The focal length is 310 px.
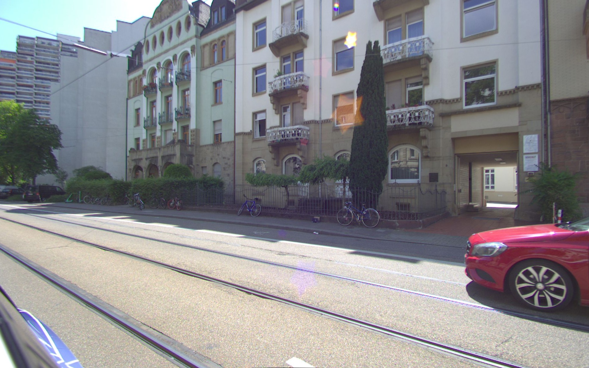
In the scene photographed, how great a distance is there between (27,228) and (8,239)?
11.2 ft

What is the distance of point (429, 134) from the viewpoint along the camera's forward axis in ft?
51.3

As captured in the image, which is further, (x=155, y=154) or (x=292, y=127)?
(x=155, y=154)

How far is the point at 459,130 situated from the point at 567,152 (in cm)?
416

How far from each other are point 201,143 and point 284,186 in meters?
13.0

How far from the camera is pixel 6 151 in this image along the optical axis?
4351cm

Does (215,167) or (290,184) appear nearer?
(290,184)

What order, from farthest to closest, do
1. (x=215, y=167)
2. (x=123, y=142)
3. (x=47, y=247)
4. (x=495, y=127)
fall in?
(x=123, y=142) → (x=215, y=167) → (x=495, y=127) → (x=47, y=247)

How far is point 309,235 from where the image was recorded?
10542 millimetres

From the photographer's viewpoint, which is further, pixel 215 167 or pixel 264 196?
pixel 215 167

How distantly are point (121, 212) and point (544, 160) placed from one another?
895 inches

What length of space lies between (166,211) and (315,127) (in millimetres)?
10944

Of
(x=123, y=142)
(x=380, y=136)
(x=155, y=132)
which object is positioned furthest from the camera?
(x=123, y=142)

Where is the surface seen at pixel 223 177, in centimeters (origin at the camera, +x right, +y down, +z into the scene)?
(-575, -49, 2630)

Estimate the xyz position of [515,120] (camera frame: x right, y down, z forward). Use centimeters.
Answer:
(1007, -270, 1366)

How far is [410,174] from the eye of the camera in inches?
669

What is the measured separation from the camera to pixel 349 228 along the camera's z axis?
38.2 ft

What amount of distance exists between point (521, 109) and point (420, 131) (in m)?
4.27

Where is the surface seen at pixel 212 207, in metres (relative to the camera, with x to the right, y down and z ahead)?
(-4.98, 1.54, 19.64)

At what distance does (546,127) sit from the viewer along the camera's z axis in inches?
518

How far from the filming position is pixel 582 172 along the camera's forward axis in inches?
437

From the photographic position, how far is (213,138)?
90.3ft

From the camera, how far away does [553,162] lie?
1301 cm
